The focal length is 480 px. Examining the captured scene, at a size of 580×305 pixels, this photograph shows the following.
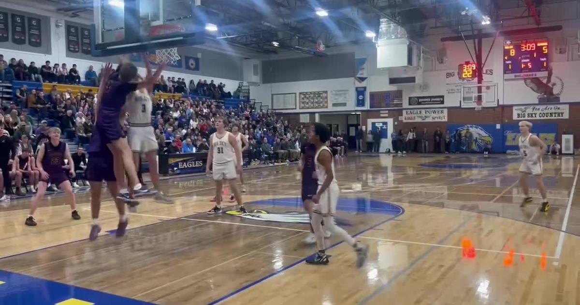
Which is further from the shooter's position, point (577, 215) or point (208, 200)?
point (208, 200)

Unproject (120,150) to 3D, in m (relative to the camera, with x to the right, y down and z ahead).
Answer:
(-1.87, -0.02, 5.29)

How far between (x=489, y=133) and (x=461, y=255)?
86.9 ft

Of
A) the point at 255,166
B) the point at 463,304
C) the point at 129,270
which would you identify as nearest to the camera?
the point at 463,304

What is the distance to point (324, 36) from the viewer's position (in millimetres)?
33219

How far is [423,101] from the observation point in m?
32.6

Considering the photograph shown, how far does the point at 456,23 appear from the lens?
28.2m

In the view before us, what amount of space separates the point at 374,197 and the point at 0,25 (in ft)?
61.3

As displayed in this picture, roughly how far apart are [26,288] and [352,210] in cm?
637

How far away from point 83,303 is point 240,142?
678cm

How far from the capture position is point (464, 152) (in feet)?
103

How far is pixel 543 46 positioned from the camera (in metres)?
26.6

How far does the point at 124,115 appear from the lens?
5730 millimetres

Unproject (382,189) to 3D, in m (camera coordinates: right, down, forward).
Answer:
(2.60, 1.04, 13.55)

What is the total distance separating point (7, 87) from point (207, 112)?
973cm

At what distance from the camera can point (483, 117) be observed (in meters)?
30.7

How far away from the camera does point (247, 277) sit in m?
5.51

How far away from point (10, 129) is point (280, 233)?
10835 mm

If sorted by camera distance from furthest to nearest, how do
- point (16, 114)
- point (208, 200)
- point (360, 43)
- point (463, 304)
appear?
point (360, 43)
point (16, 114)
point (208, 200)
point (463, 304)

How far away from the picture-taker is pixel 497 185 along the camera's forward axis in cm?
1408

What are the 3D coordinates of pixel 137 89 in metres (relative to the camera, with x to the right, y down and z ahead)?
(-1.71, -0.71, 5.41)

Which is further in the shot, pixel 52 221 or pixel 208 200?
pixel 208 200
